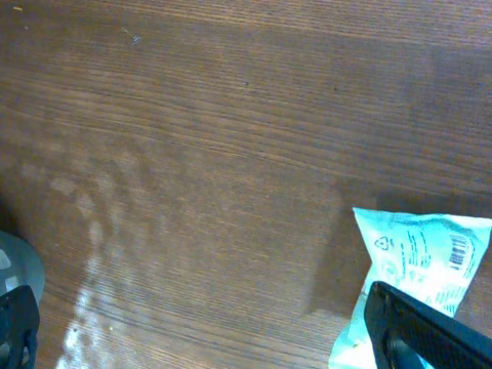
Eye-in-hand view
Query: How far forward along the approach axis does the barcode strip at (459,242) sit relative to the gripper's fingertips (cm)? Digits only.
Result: 10.2
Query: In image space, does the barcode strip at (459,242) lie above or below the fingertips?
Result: above
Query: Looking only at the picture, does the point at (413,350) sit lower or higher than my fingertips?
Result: lower
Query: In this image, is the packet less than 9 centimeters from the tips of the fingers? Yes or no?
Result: no
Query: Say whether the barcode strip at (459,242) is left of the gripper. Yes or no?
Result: no
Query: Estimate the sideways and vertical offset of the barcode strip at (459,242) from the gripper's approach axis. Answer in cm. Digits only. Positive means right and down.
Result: 16.3, 5.3
